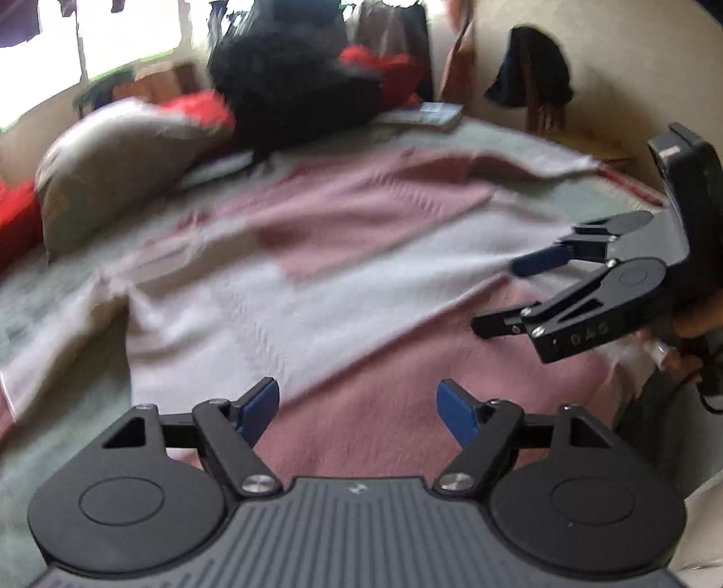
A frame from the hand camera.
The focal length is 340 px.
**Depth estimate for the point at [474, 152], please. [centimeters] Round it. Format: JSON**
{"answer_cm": 41}

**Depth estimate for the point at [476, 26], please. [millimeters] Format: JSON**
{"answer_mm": 1405}

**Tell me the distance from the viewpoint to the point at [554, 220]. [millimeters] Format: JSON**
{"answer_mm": 322}

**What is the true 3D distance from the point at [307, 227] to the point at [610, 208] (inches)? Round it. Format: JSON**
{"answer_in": 17}

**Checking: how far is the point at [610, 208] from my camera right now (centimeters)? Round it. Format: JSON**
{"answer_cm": 38}

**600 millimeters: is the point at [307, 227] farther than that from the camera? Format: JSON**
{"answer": false}

